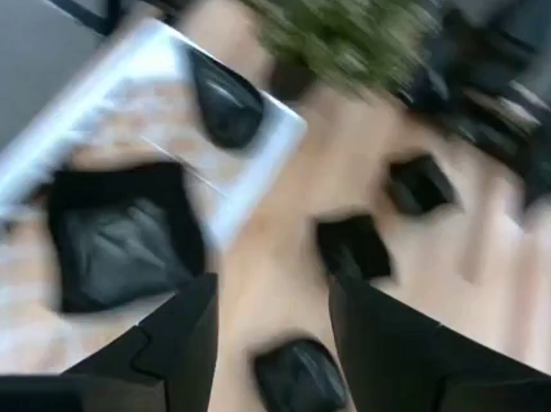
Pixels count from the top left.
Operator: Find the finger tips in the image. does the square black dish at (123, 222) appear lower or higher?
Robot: Higher.
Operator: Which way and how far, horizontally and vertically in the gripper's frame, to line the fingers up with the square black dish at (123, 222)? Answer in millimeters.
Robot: Left 78 mm / down 28 mm.
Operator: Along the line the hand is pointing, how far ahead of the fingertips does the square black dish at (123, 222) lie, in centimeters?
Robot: 13.3 cm.
